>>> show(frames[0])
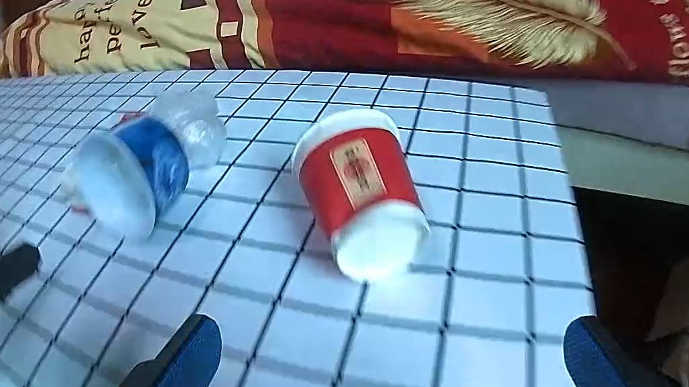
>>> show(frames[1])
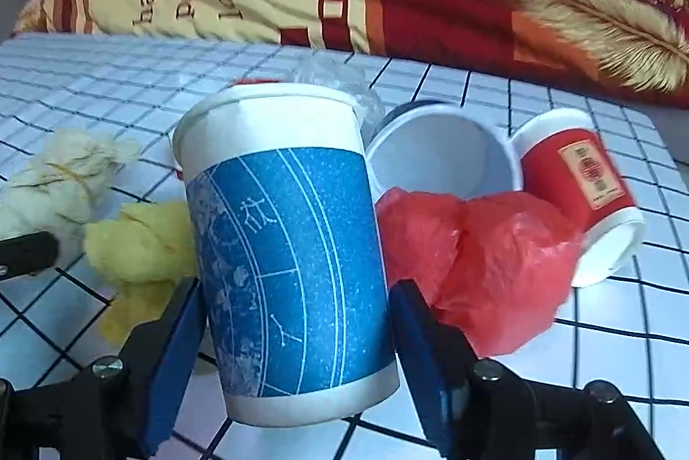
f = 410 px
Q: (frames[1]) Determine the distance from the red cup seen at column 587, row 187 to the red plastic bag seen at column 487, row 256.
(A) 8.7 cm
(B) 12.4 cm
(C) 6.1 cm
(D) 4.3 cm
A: A
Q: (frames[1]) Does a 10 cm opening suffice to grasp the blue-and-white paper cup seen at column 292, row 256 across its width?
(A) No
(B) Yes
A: B
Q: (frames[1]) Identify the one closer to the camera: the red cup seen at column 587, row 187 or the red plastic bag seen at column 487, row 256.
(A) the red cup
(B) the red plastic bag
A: B
